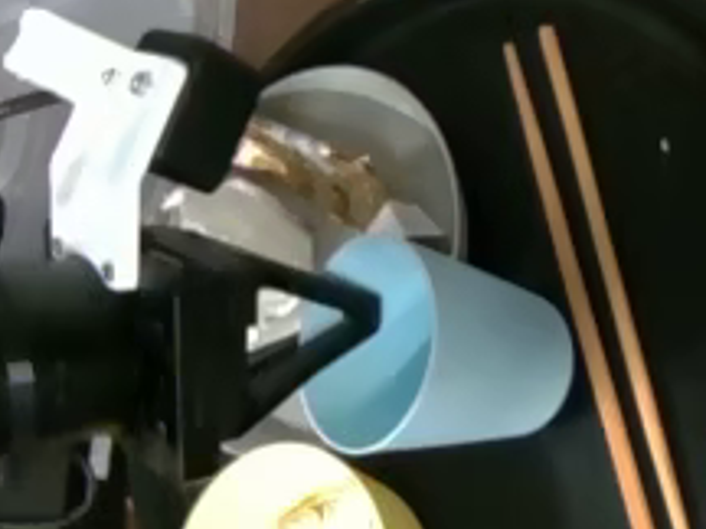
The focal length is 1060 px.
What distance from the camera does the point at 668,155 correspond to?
415mm

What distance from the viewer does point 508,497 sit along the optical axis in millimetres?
424

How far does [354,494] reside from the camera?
0.449 metres

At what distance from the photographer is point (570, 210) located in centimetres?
43.8

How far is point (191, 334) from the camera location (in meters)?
0.324

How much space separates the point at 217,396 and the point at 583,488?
15.2 cm

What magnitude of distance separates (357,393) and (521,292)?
0.244 feet

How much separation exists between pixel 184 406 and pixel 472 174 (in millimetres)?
200

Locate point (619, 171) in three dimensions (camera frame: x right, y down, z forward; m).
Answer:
(0.108, -0.039, 0.428)

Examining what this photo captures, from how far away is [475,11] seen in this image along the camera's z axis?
500 mm

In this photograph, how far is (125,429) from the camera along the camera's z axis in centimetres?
34.6

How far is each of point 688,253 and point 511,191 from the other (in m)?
0.091

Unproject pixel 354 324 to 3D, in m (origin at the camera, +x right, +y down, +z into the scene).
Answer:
(0.002, 0.022, 0.384)

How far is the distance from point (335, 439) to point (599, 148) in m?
0.164

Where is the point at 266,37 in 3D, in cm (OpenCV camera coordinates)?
(-4.1, -11.8, 60.2)

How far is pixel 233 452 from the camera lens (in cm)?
50.9

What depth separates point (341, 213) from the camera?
1.596ft

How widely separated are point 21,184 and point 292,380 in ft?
0.715
